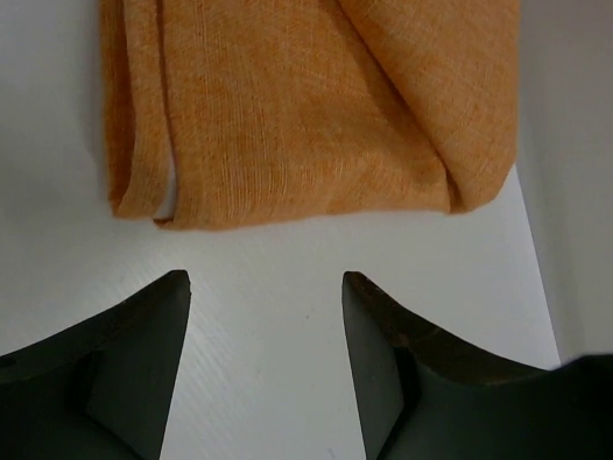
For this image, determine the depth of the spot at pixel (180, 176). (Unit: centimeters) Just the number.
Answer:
16.5
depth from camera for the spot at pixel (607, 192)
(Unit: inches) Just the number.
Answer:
14.8
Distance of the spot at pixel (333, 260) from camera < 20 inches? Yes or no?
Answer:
Yes
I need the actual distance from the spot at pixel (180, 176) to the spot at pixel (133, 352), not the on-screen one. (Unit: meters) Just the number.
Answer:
0.084
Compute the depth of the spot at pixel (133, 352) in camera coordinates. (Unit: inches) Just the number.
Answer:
3.8
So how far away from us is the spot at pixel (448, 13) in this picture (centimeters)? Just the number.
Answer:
22.7
